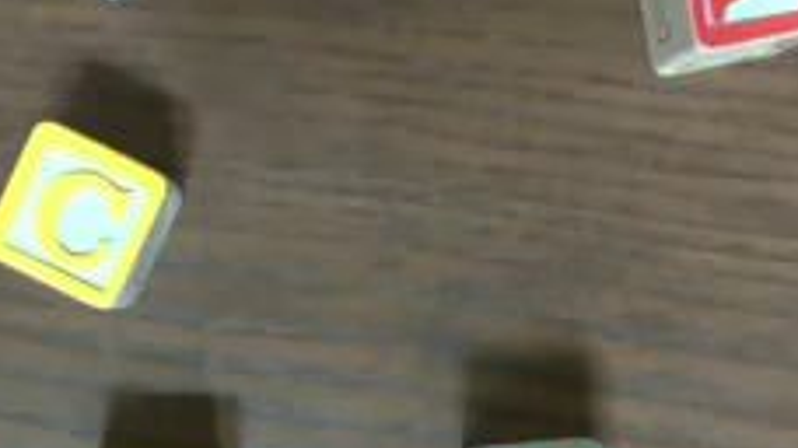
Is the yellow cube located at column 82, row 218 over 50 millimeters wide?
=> No
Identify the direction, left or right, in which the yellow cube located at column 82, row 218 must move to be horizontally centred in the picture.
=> Right
